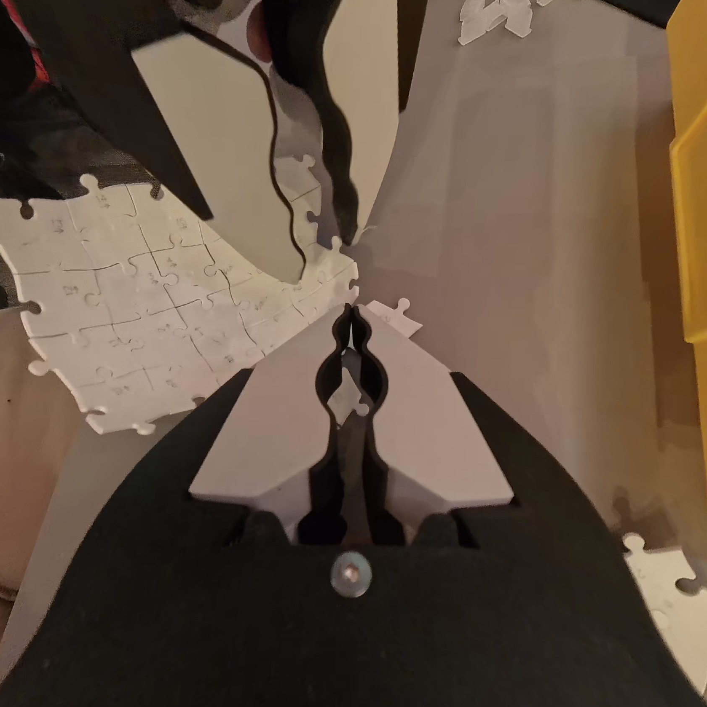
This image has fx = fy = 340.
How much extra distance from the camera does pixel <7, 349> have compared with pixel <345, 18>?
17.1 centimetres
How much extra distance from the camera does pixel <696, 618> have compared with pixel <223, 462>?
4.1 centimetres
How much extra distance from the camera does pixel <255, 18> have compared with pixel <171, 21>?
4.0 centimetres
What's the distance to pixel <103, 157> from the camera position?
125.8 centimetres
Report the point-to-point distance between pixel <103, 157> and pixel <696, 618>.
177.1 centimetres
